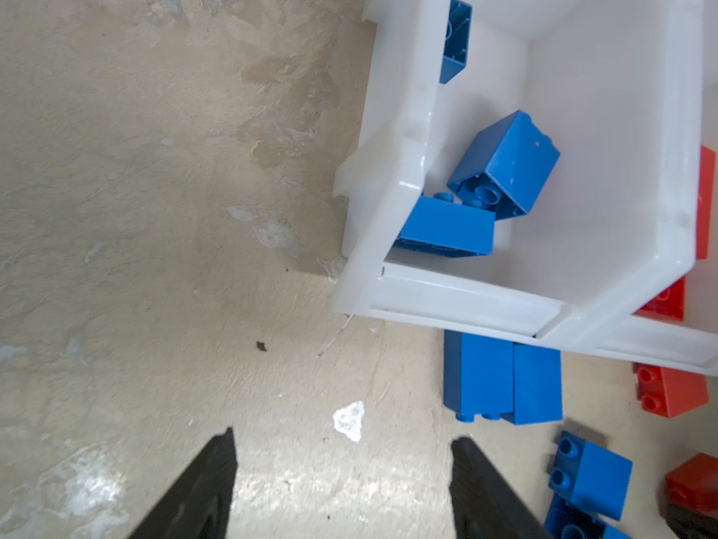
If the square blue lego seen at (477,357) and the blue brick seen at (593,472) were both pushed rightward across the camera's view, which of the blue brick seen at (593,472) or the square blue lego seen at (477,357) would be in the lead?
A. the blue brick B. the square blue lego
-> A
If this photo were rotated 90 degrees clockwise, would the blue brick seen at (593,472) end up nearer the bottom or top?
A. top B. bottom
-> B
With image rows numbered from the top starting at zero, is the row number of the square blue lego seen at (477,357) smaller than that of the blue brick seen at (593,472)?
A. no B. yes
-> B
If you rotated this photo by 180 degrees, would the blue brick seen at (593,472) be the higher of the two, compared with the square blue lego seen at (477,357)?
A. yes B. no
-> A
